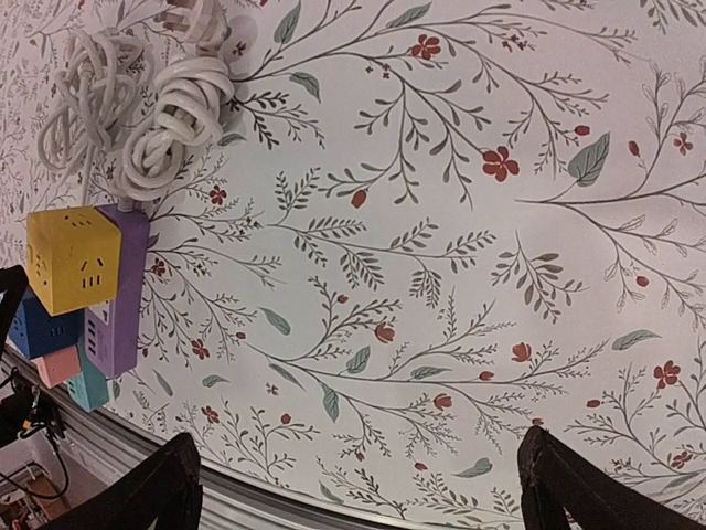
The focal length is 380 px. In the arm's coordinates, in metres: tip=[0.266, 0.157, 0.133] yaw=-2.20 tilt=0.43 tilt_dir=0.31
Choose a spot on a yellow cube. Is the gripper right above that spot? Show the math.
Yellow cube: at (74, 243)
Where the gripper would land: (434, 316)
Gap right in the picture ≈ -0.216 m
Gap up in the picture ≈ 0.049 m
Picture right, in the arm's axes = (cos(yaw), sin(yaw)) = (cos(-2.20), sin(-2.20)) = (-0.589, -0.808)
Picture up, in the arm's axes = (-sin(yaw), cos(yaw)) = (0.808, -0.589)
Move = gap right · picture right + gap up · picture up = -0.216 · (-0.589, -0.808) + 0.049 · (0.808, -0.589) = (0.167, 0.146) m
Target = tip + move = (0.266, 0.157) + (0.167, 0.146) = (0.433, 0.303) m
Length of the move = √(0.167² + 0.146²) = 0.222 m
Lined up (within 0.02 m)? 0.222 ≥ 0.02, so no
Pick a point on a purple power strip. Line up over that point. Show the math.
Purple power strip: at (111, 320)
Where the gripper would land: (434, 316)
Gap right in the picture ≈ -0.255 m
Gap up in the picture ≈ -0.024 m
Picture right, in the arm's axes = (cos(yaw), sin(yaw)) = (cos(-2.20), sin(-2.20)) = (-0.589, -0.808)
Picture up, in the arm's axes = (-sin(yaw), cos(yaw)) = (0.808, -0.589)
Move = gap right · picture right + gap up · picture up = -0.255 · (-0.589, -0.808) + (-0.024) · (0.808, -0.589) = (0.131, 0.220) m
Target = tip + move = (0.266, 0.157) + (0.131, 0.220) = (0.397, 0.377) m
Length of the move = √(0.131² + 0.220²) = 0.256 m
Lined up before the move (within 0.02 m)? 0.256 ≥ 0.02, so no
